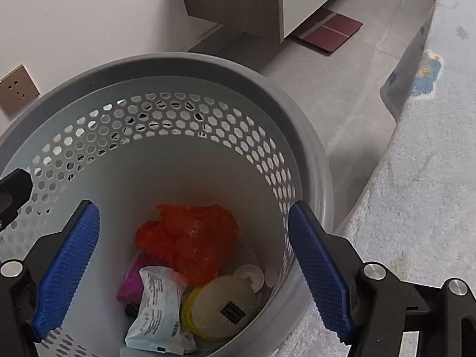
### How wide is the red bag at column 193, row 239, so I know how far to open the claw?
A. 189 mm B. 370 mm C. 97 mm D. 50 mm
C

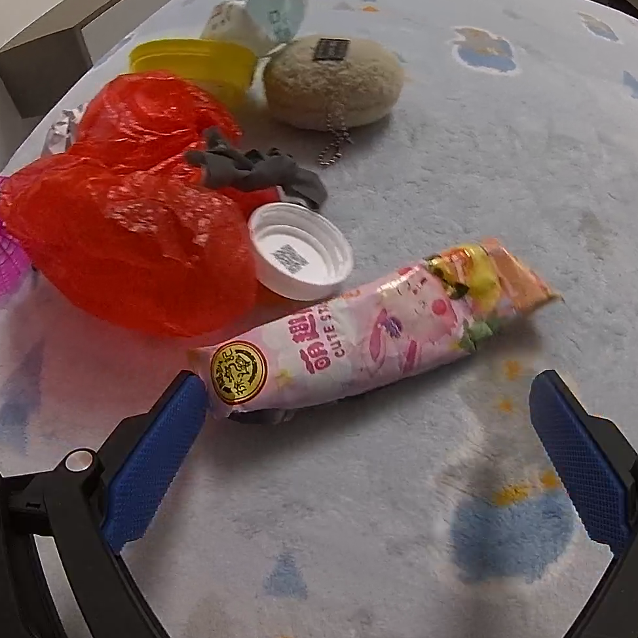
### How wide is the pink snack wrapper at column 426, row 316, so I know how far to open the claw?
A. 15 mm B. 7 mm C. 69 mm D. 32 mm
D

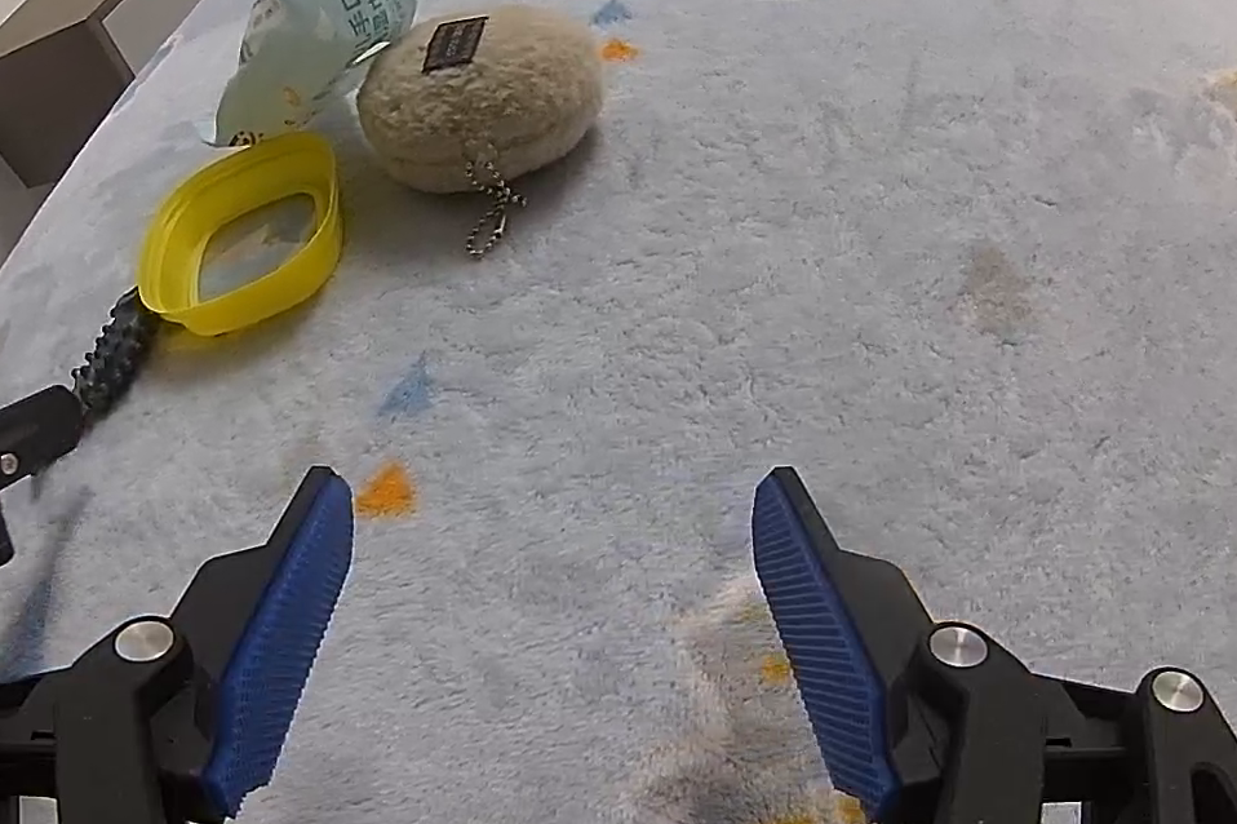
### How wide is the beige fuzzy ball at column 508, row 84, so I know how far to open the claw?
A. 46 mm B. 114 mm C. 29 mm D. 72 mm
D

